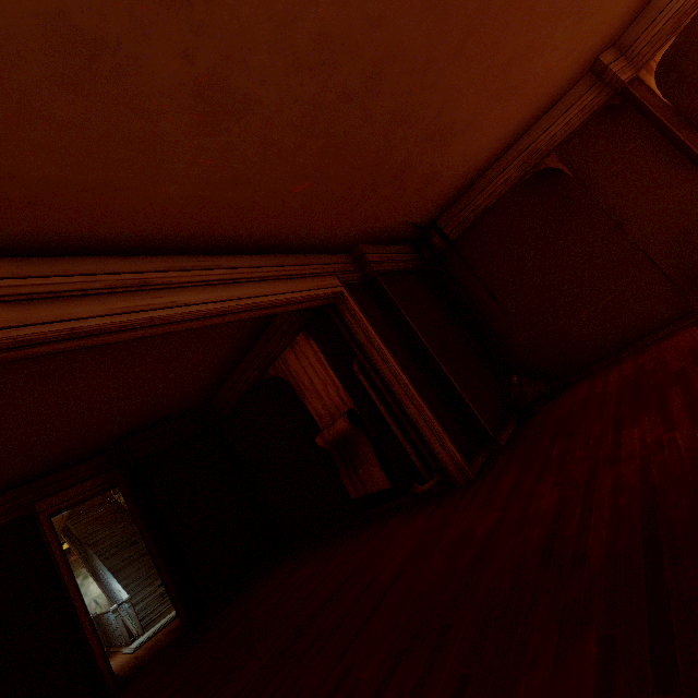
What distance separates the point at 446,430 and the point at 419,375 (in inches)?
34.7

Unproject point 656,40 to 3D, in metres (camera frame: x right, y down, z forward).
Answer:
(4.11, -4.13, 4.68)

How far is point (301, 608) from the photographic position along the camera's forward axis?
4.11m

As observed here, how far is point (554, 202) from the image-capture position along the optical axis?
19.0 feet

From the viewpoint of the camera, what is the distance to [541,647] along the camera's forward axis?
1.71 meters

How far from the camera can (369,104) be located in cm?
335

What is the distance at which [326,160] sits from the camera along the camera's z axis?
368 centimetres

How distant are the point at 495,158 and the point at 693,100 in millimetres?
2456

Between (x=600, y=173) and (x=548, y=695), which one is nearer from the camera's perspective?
(x=548, y=695)

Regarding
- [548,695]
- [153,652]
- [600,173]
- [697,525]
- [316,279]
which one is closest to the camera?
[548,695]

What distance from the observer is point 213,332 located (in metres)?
5.51

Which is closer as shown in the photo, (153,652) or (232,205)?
(232,205)

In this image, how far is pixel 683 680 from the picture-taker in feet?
4.10

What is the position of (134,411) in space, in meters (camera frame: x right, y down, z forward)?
(-3.95, 1.16, 6.43)

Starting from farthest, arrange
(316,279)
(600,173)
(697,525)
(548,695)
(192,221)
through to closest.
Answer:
(600,173), (316,279), (192,221), (697,525), (548,695)

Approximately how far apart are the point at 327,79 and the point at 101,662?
29.2 ft

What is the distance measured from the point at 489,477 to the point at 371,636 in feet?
7.62

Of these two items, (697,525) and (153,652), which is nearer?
(697,525)

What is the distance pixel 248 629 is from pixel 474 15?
23.8 ft

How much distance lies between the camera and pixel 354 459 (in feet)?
19.1

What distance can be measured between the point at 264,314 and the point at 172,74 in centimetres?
243

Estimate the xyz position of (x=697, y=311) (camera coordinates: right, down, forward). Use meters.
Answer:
(5.03, -0.54, 5.04)

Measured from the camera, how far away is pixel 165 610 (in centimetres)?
929
